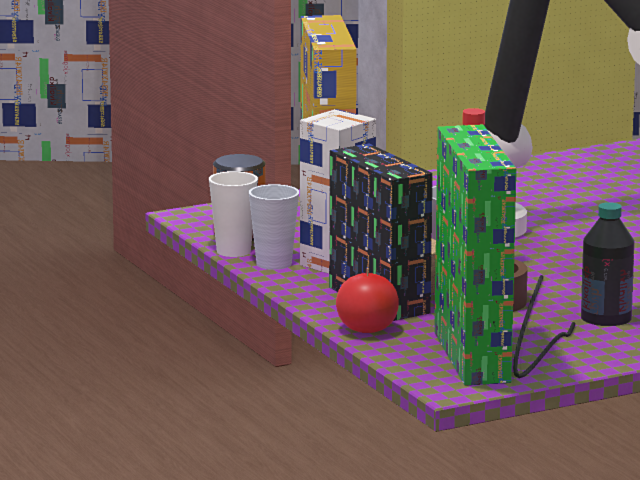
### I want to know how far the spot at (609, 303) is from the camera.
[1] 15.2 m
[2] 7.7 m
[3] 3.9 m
3

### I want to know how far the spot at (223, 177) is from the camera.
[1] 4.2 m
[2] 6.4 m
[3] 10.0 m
1

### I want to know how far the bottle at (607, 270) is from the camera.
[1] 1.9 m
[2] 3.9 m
2

